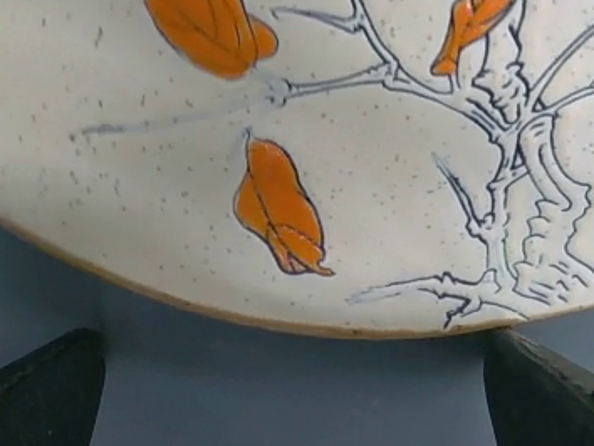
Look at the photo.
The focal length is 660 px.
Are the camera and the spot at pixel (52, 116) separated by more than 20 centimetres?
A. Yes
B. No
B. No

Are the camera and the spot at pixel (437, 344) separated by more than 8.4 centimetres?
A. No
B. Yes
B. Yes

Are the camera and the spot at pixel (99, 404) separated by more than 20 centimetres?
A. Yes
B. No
B. No

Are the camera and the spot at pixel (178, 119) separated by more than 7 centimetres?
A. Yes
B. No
A. Yes

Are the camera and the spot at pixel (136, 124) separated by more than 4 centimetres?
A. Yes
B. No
A. Yes

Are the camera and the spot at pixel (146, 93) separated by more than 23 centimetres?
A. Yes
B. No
B. No

